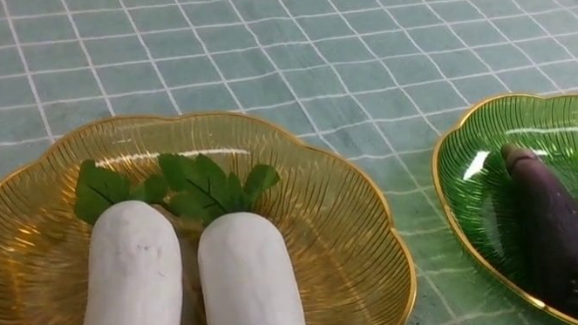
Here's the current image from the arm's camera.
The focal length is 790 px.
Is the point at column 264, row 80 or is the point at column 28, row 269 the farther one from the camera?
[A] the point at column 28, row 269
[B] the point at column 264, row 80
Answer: B
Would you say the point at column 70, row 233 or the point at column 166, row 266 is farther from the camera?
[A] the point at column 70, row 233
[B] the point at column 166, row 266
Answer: A
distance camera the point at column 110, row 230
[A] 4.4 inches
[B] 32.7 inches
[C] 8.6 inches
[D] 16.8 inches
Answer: D
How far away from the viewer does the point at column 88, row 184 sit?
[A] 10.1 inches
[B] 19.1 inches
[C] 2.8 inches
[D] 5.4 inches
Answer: B
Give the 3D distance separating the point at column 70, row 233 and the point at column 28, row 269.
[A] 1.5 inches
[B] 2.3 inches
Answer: A
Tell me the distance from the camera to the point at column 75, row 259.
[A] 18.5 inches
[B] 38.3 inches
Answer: A
